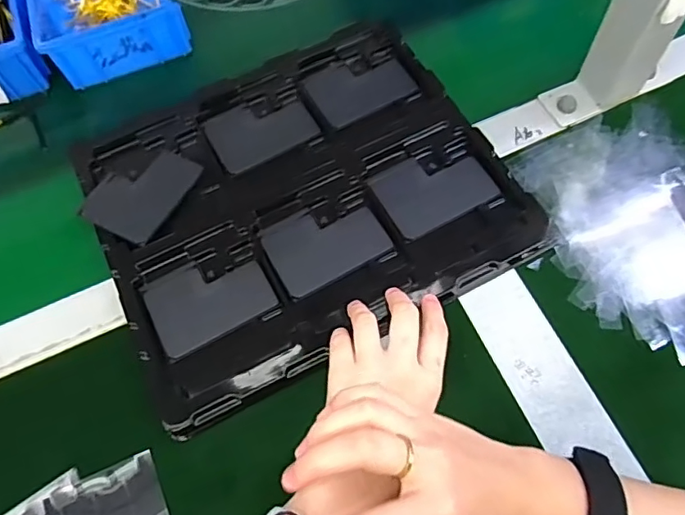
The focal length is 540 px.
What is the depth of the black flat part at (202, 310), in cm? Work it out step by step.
Edges: (154, 327), (263, 272)
True span ~ 9.4 cm
Span in pixels = sqrt((263 - 154)**2 + (327 - 272)**2) = 122 px
Depth = focal length * true span / span in pixels = 540 * 9.4 / 122 = 41.6 cm
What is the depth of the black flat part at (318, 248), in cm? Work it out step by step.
Edges: (274, 268), (375, 216)
True span ~ 9.0 cm
Span in pixels = sqrt((375 - 274)**2 + (268 - 216)**2) = 114 px
Depth = focal length * true span / span in pixels = 540 * 9.0 / 114 = 42.6 cm
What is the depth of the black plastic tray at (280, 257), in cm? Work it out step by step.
Edges: (125, 319), (483, 133)
True span ~ 33.8 cm
Span in pixels = sqrt((483 - 125)**2 + (319 - 133)**2) = 403 px
Depth = focal length * true span / span in pixels = 540 * 33.8 / 403 = 45.3 cm
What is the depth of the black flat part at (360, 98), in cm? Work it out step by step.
Edges: (316, 106), (401, 65)
True span ~ 8.9 cm
Span in pixels = sqrt((401 - 316)**2 + (106 - 65)**2) = 94 px
Depth = focal length * true span / span in pixels = 540 * 8.9 / 94 = 51.1 cm
